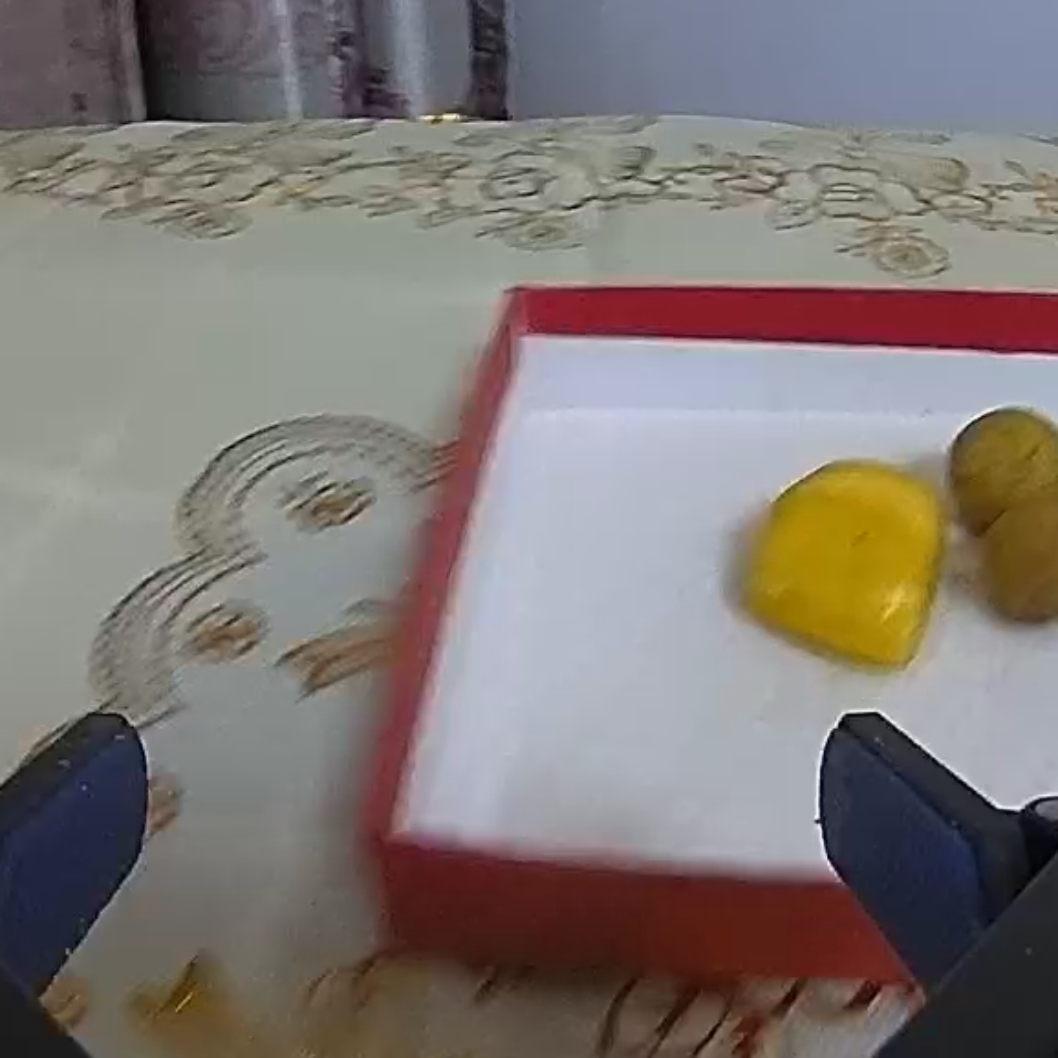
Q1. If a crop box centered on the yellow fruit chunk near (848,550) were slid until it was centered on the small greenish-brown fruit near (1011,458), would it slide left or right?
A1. right

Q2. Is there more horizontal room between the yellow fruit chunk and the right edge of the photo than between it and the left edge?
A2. no

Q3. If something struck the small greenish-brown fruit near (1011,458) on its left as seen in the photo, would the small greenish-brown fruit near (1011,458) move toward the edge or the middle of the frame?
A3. the edge

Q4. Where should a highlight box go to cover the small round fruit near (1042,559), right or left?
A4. right

